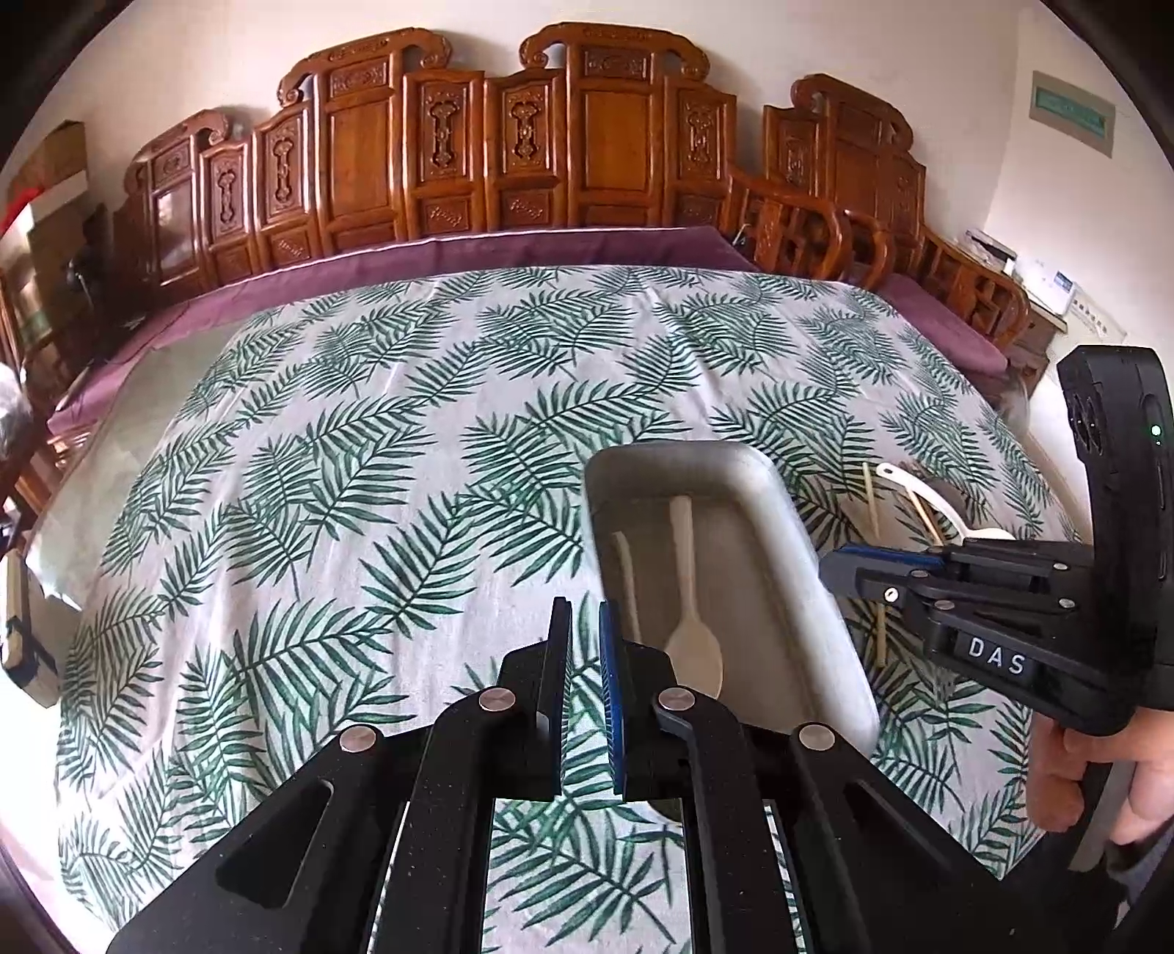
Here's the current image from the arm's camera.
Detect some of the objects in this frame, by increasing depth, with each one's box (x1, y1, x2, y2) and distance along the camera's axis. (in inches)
- white spoon: [665, 496, 723, 698], 9.5 in
- metal tray: [583, 440, 878, 754], 9.5 in
- white spoon: [875, 462, 1016, 541], 13.1 in
- purple seat cushion: [48, 227, 758, 434], 39.2 in

